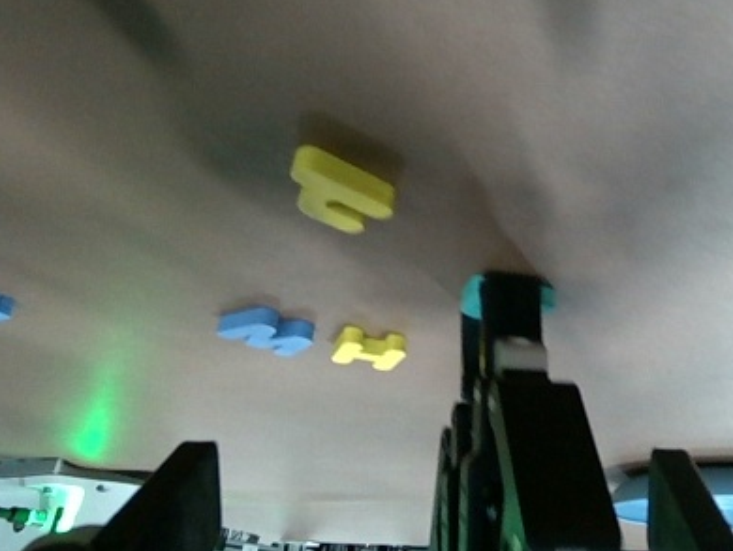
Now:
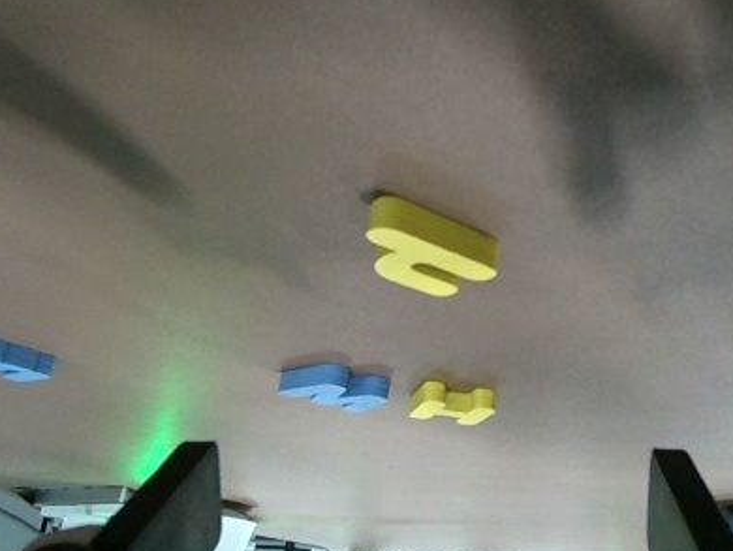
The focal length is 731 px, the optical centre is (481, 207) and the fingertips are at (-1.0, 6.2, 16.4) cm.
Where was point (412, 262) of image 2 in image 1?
[326, 200]
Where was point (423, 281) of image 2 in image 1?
[336, 218]
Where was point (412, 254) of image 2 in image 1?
[326, 193]
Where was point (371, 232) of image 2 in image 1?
[293, 172]
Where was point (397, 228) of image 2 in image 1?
[314, 169]
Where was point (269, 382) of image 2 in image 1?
[208, 326]
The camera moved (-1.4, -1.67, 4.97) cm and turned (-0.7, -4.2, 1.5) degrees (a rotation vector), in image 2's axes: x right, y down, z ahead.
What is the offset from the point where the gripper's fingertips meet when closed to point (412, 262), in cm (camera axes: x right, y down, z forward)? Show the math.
Same point in image 1: (326, 200)
Lens distortion: small
Without the rotation = (326, 200) rotated by (0.7, 4.2, -1.5) degrees = (381, 195)
Disparity in y = 195 - 262 = -67 px
Pixels from centre = 195 - 207 = -12 px
Depth = (focal length * move down - pixels from centre * move ahead) / disparity = (731 * (-1.67) - (-12) * 4.97) / (-67) = (-1220.77 - (-59.64)) / (-67) = -1161.13 / (-67) = 17.3 cm
Right of the camera = (x - centre x) * depth / focal length = (412 - 481) * 17.3 / 731 = -1.6 cm
Down from the camera = (y - centre y) * depth / focal length = (262 - 207) * 17.3 / 731 = 1.3 cm
From the fingertips = (right, down, depth) - fingertips = (-1.6, 1.3, 17.3) - (-1.0, 6.2, 16.4) = (-0.6, -4.9, 0.9) cm
Is that point where the fingertips would close? no
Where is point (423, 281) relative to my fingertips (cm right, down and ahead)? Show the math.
Same point in image 1: (336, 218)
Lens distortion: small
Without the rotation = (336, 218) rotated by (0.7, 4.2, -1.5) degrees = (391, 212)
Disparity in y = 212 - 281 = -69 px
Pixels from centre = 212 - 207 = 5 px
Depth = (focal length * move down - pixels from centre * move ahead) / disparity = (731 * (-1.67) - 5 * 4.97) / (-69) = (-1220.77 - 24.85) / (-69) = -1245.62 / (-69) = 18.1 cm
Right of the camera = (x - centre x) * depth / focal length = (423 - 481) * 18.1 / 731 = -1.4 cm
Down from the camera = (y - centre y) * depth / focal length = (281 - 207) * 18.1 / 731 = 1.8 cm
From the fingertips = (right, down, depth) - fingertips = (-1.4, 1.8, 18.1) - (-1.0, 6.2, 16.4) = (-0.4, -4.4, 1.7) cm
Is that point where the fingertips would close? no
